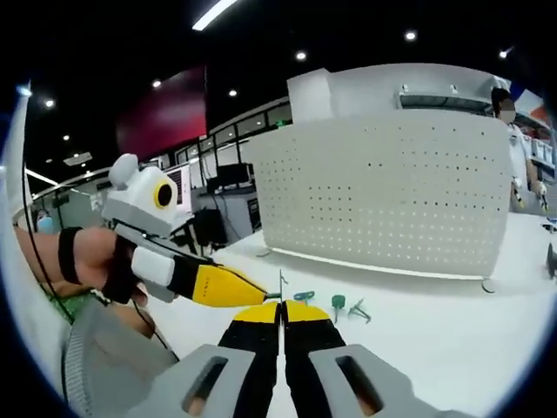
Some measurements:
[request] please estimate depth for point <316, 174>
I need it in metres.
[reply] 0.44
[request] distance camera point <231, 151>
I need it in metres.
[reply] 4.68
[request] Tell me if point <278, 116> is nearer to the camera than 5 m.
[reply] yes
